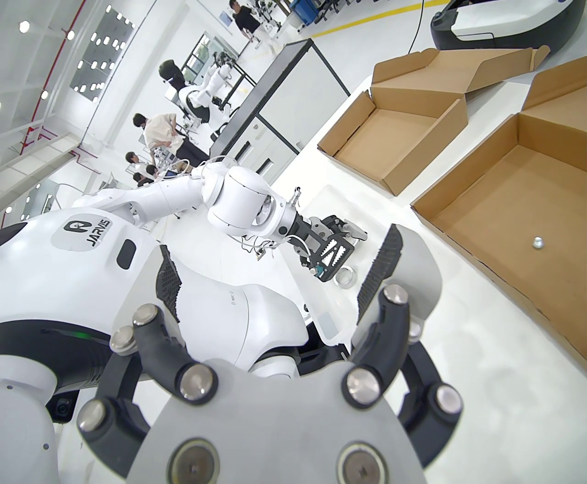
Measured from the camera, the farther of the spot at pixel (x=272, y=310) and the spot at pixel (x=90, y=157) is the spot at pixel (x=90, y=157).
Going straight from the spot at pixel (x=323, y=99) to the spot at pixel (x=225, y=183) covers 89.2 cm.
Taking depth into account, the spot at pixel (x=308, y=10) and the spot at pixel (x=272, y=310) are 501.8 cm apart.
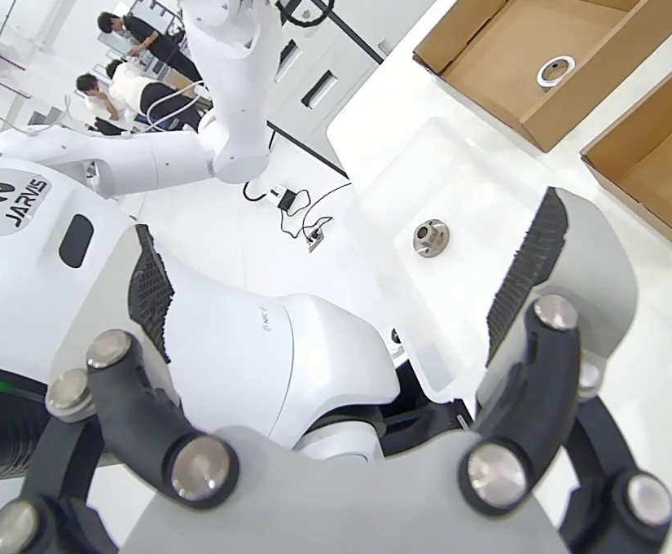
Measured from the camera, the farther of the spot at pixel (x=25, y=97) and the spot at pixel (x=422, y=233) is the spot at pixel (x=25, y=97).
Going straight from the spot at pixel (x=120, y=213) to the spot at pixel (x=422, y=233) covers 37.5 cm.
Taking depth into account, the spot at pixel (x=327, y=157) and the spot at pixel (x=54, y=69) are 607.9 cm apart.
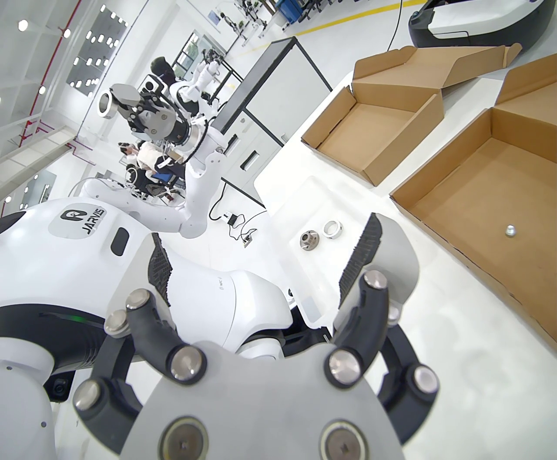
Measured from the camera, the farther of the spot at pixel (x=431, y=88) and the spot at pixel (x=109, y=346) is the spot at pixel (x=431, y=88).
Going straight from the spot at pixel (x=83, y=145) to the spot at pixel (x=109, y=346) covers 722.9 cm.
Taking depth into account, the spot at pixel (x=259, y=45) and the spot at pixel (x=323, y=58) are 218.6 cm apart.
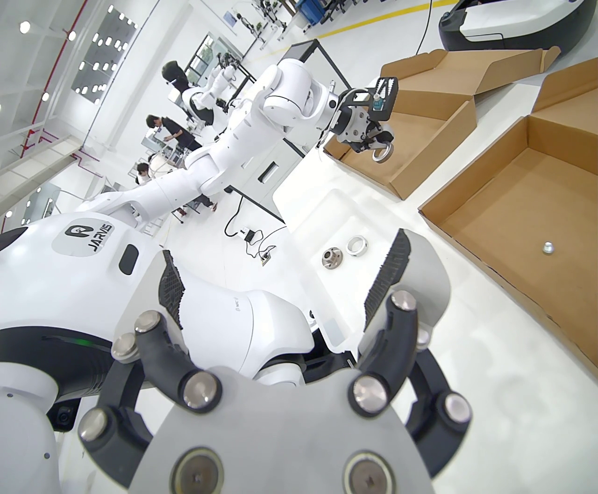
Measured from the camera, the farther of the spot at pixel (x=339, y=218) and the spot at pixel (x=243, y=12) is the spot at pixel (x=243, y=12).
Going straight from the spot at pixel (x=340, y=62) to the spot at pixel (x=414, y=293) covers 360.0 cm.
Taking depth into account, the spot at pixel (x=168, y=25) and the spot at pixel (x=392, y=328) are 651.7 cm apart.
